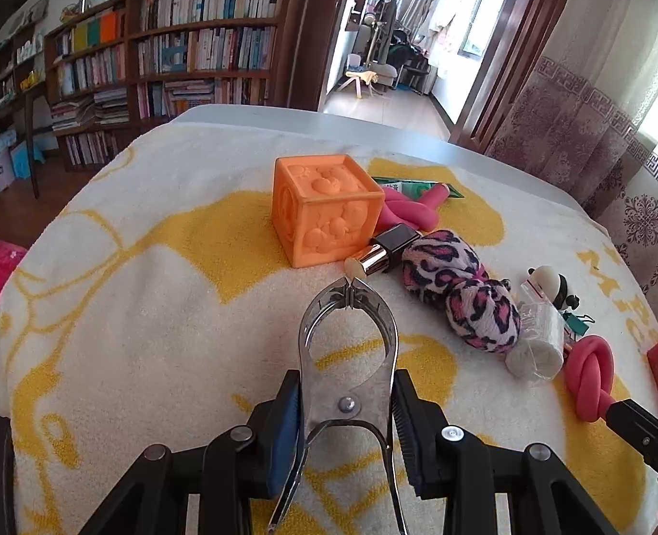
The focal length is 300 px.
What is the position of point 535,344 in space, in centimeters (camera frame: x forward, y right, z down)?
(13.3, 11.7, 4.1)

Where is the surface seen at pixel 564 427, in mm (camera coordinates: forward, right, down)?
(127, 155, 101)

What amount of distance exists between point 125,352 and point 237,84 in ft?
4.449

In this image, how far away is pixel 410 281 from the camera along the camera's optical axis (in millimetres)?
175

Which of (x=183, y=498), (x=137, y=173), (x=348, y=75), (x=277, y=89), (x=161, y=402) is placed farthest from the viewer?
(x=348, y=75)

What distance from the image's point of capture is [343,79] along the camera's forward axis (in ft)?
9.862

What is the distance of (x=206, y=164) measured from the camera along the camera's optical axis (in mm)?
265

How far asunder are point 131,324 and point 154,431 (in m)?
0.064

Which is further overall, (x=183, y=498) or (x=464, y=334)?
(x=464, y=334)

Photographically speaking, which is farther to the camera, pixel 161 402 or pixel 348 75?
pixel 348 75

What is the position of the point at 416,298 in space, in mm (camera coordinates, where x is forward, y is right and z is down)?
(184, 57, 19)

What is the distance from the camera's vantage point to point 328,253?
0.623 ft

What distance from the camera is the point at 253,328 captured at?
152mm

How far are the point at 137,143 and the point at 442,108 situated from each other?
3.961m

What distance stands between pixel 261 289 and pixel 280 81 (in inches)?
50.07

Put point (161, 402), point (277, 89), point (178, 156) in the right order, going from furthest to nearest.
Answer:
point (277, 89)
point (178, 156)
point (161, 402)

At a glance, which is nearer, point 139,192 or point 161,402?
point 161,402

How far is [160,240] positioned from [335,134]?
0.916 feet

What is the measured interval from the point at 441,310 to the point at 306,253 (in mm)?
92

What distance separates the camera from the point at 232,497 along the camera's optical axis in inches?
1.91

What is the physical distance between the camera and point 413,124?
267.1 cm

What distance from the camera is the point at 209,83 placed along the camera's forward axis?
1.103 meters

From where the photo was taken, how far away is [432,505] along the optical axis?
3.79 inches
